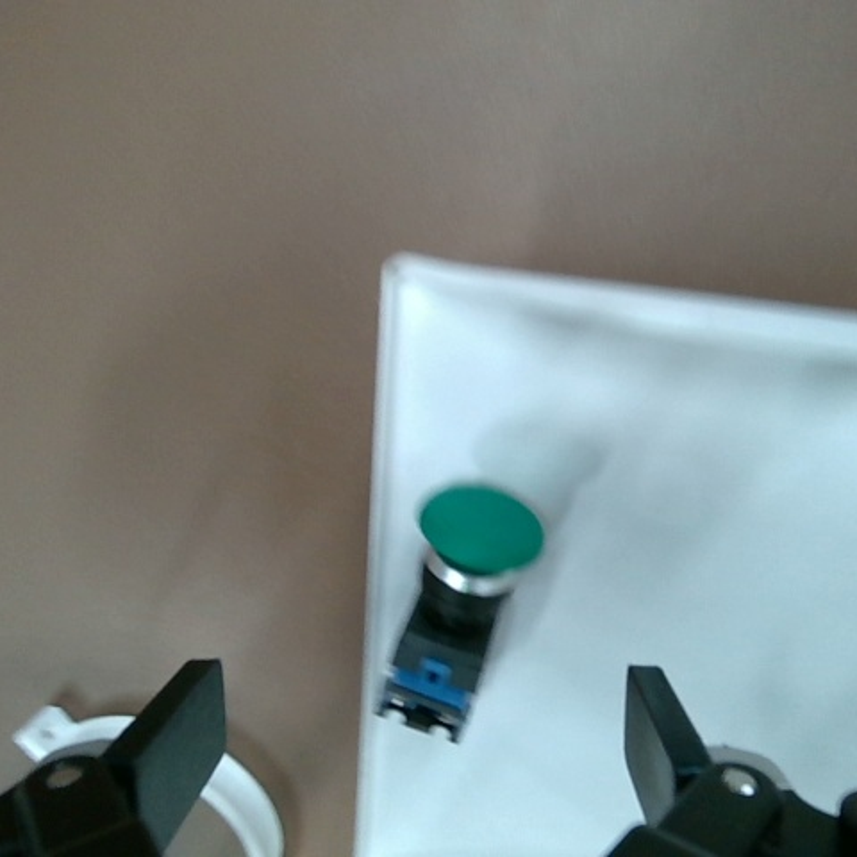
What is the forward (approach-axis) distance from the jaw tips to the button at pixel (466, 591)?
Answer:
4.7 cm
